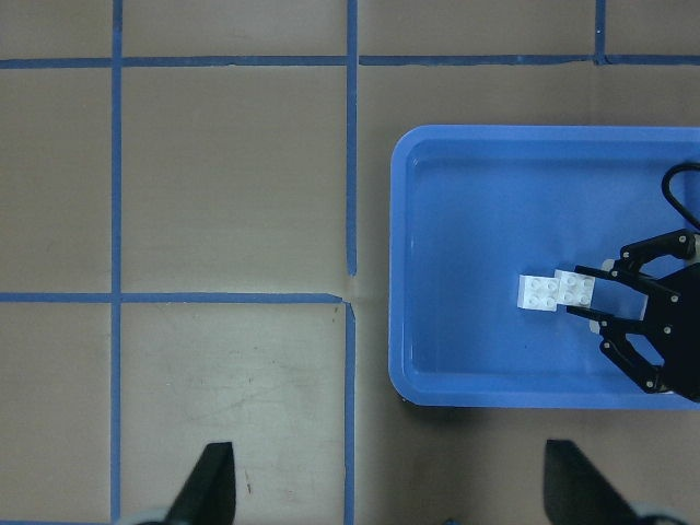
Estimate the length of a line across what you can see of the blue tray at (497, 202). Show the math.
Actual size ≈ 26.2 cm
Edges: (542, 407), (545, 127)
Apparent size = √((545 - 542)² + (407 - 127)²) = 280 px
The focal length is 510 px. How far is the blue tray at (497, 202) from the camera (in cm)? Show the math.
Depth = focal length × actual size / apparent size = 510 × 26.2 / 280 = 47.7 cm
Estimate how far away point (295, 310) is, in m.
0.51
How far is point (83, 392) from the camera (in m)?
0.52
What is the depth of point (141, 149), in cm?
51.7
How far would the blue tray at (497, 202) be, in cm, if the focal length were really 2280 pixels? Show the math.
Depth = focal length × actual size / apparent size = 2280 × 26.2 / 280 = 213.3 cm
